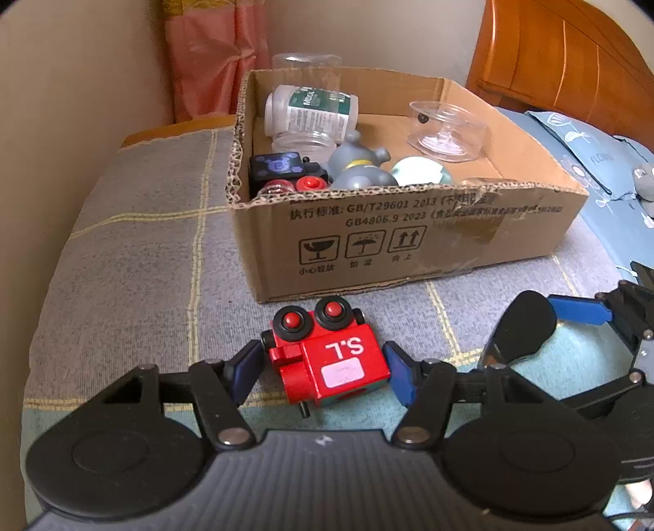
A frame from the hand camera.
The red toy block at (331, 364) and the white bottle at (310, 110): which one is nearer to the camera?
the red toy block
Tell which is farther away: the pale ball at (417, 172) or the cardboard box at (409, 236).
the pale ball
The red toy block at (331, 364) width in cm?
4.6 cm
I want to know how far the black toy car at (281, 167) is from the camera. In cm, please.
18.9 cm
